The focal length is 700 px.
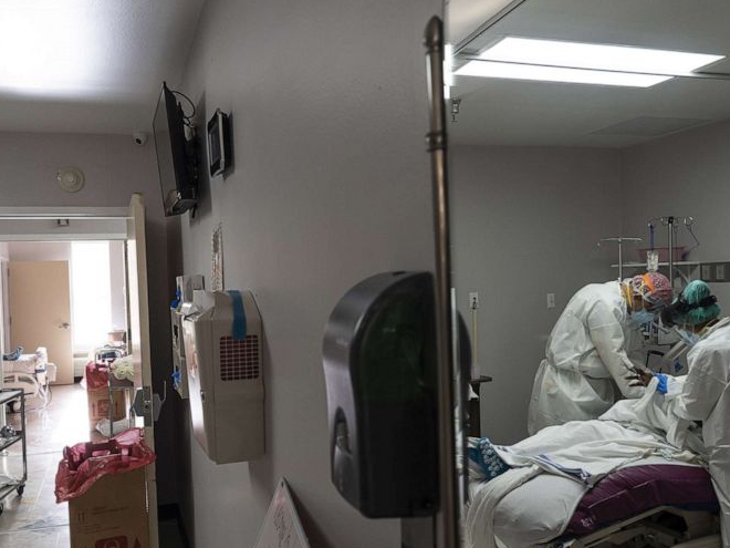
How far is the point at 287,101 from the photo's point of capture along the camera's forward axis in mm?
1430

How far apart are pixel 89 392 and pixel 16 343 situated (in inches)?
207

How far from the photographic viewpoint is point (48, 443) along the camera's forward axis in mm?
6990

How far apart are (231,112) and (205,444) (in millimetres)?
960

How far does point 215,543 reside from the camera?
9.29ft

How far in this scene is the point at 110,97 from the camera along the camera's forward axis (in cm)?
374

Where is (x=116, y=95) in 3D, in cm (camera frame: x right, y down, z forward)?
(-131, -94, 370)

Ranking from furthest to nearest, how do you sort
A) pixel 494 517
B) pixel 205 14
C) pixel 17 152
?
pixel 17 152 → pixel 205 14 → pixel 494 517

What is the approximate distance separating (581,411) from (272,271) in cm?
111

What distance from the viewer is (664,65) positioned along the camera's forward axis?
556 mm

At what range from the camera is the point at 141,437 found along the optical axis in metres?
3.84

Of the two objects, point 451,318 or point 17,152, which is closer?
point 451,318

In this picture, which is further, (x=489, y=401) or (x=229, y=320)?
(x=229, y=320)

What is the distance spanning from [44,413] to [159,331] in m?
4.99

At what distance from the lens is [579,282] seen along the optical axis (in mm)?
584

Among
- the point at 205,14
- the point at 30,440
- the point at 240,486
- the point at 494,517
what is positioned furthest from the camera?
the point at 30,440

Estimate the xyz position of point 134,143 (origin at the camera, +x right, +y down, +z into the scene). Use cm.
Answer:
(-151, -85, 457)

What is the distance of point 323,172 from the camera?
1.21m

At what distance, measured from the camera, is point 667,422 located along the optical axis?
0.55 metres

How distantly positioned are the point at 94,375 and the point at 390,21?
6212mm

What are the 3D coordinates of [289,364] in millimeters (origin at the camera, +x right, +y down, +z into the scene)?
(-161, 193, 1470)

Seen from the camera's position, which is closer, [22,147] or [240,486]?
[240,486]

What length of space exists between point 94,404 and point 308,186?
19.5 ft
